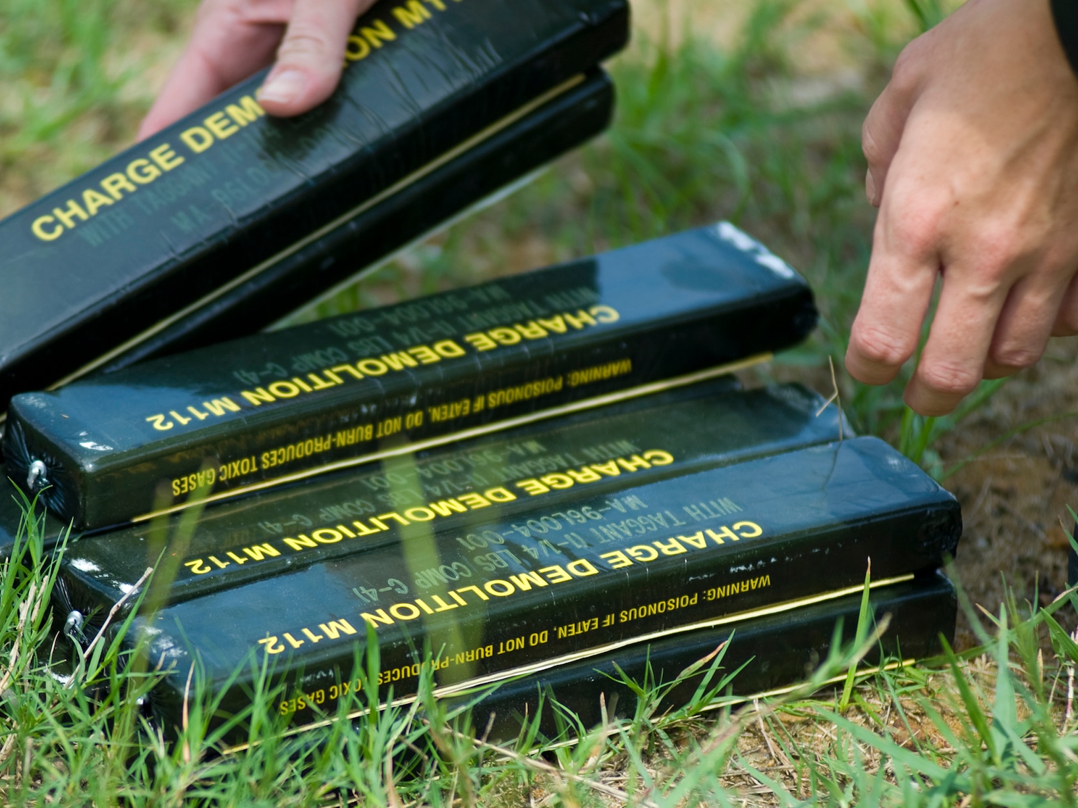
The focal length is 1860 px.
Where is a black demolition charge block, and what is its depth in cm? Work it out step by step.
Position in the image: (556, 583)
Edges: (154, 662), (951, 498)
Size in pixels = sqrt((951 - 154)**2 + (662 - 498)**2) = 814 px
True size ~ 25.0 cm
Distance from the camera = focal length * true size / size in pixels = 1860 * 25.0 / 814 = 57.1 cm
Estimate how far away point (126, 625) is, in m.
0.535
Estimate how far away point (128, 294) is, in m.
0.638
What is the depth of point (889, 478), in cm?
60.7
